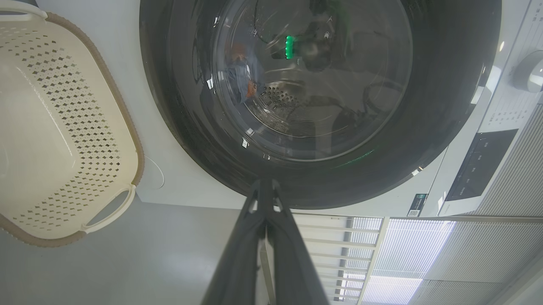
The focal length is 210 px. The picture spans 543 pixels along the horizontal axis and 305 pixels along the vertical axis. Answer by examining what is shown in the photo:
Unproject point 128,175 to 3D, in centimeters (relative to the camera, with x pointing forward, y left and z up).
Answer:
(38.9, 27.3, -5.3)

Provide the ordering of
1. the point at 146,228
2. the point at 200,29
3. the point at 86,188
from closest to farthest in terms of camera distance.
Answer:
the point at 200,29 < the point at 86,188 < the point at 146,228

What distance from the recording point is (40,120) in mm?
338

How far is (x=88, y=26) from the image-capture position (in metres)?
0.309

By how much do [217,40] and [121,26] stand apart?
15.0 centimetres

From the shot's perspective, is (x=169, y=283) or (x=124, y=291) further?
(x=169, y=283)

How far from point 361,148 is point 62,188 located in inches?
21.28

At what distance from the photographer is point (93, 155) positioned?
0.393 meters

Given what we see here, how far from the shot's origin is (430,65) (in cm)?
26.1

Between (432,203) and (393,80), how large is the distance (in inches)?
10.67

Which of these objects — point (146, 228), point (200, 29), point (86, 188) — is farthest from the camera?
point (146, 228)

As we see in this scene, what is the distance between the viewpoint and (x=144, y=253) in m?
0.550

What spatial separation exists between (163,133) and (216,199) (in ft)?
0.614

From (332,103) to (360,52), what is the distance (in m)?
0.084

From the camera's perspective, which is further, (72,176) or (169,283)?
(169,283)

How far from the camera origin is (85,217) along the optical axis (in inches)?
12.31

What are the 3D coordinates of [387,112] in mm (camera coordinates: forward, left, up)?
(311, -175, 53)

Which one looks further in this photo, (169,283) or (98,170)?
(169,283)

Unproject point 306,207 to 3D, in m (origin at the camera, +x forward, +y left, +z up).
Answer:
(0.389, -0.066, -0.113)

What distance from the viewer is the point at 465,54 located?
231 mm

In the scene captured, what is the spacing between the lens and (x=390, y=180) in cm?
34.2

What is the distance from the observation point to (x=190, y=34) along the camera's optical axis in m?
0.275

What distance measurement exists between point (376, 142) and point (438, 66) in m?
0.128
